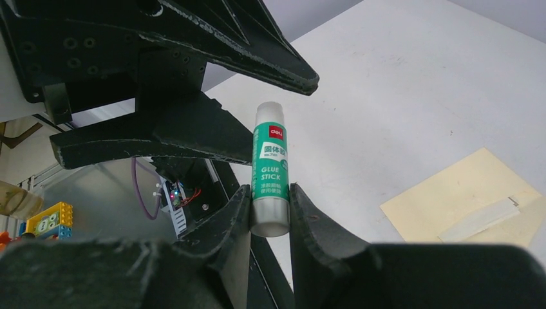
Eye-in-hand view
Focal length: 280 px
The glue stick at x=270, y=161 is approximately 1.8 cm in width.
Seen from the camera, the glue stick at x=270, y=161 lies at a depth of 13.7 cm.
